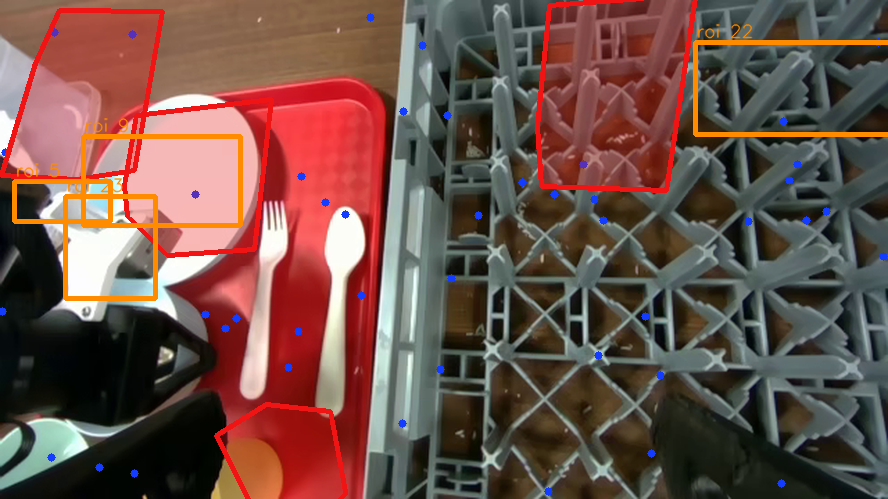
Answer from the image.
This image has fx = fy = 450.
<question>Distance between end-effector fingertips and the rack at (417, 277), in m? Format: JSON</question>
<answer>{"answer_m": 0.177}</answer>
